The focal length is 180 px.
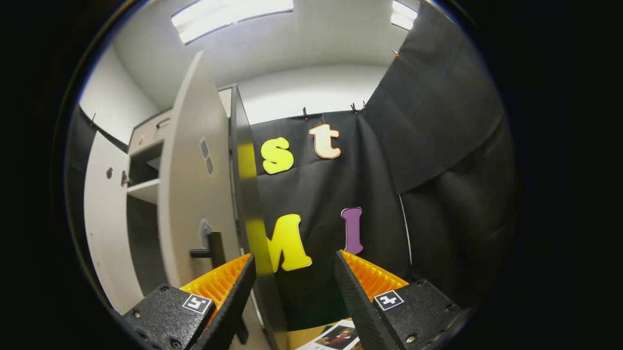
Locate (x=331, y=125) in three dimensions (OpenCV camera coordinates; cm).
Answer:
(14.2, -37.8, 114.3)

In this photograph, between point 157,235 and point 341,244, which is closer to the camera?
point 157,235

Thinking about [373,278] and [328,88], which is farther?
[328,88]

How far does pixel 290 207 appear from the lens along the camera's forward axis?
901mm

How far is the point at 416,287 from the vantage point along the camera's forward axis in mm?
65

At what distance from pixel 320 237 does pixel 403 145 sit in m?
0.745

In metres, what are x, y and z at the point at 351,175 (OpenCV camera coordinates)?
(0.235, 0.002, 1.019)

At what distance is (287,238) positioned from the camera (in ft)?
2.727

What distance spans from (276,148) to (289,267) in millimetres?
751

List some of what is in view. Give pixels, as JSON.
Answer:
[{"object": "dark glossy panel", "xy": [259, 243]}, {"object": "dark handle", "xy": [213, 251]}]

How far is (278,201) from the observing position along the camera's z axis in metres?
0.913

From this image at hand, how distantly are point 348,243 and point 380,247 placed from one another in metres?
0.212

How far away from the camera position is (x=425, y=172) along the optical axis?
2.568 feet

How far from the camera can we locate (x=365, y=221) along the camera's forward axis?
0.948 metres

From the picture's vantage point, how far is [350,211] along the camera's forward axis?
0.946 metres

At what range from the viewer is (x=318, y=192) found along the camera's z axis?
0.931m

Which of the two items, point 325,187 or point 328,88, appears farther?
point 328,88

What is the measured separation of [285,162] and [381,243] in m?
0.770
